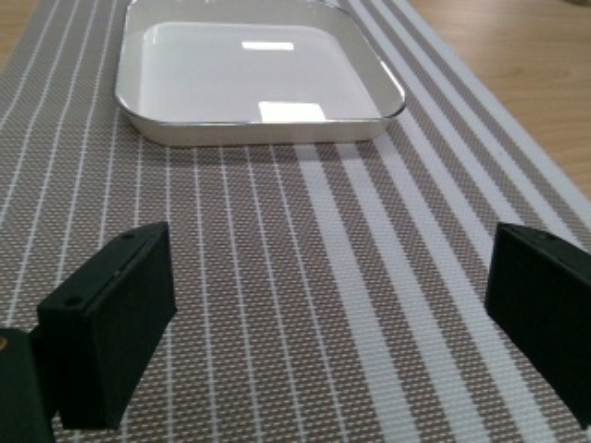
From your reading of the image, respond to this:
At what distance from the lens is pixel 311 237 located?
17.1 cm

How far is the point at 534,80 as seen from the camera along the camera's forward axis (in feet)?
0.977

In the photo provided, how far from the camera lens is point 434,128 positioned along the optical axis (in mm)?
237

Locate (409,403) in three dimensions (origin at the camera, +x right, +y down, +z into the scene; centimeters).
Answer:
(3.7, 6.0, 13.0)

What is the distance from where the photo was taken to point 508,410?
133 millimetres

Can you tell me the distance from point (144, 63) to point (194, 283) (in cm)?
15.7

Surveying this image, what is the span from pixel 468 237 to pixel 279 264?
0.291 ft

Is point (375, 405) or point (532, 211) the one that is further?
point (532, 211)

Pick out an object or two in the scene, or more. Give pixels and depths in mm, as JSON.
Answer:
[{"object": "shallow square white tray", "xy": [261, 78], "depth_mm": 247}, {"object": "striped woven mat", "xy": [292, 277], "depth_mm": 156}]

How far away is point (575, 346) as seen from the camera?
0.071 metres

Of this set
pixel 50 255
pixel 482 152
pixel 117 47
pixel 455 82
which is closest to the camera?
pixel 50 255

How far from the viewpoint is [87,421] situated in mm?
67

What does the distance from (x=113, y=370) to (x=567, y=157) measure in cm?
26.3

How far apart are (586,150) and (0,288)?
1.010 feet

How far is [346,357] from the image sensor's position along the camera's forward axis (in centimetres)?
13.8

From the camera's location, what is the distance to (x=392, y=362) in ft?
0.455

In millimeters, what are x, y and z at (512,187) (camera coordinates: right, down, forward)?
(114, -18, 210)

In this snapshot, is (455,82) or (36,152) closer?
(36,152)
